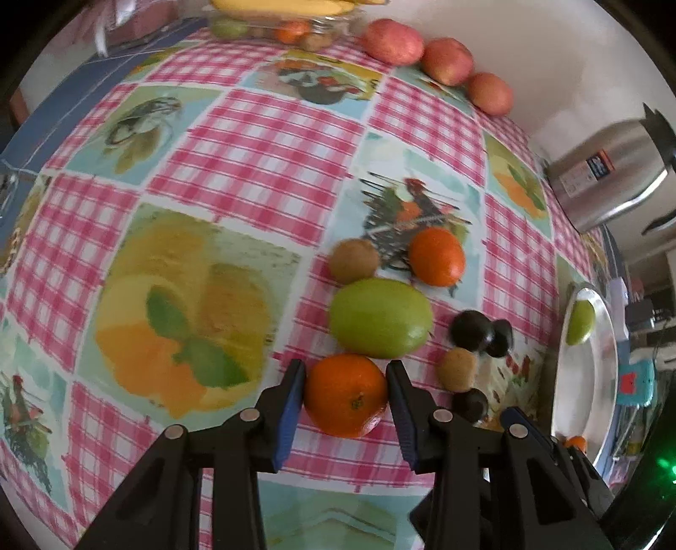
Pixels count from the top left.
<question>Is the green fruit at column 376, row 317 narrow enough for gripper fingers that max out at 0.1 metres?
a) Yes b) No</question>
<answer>a) Yes</answer>
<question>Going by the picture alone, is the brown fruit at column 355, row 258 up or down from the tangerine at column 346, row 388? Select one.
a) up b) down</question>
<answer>a) up</answer>
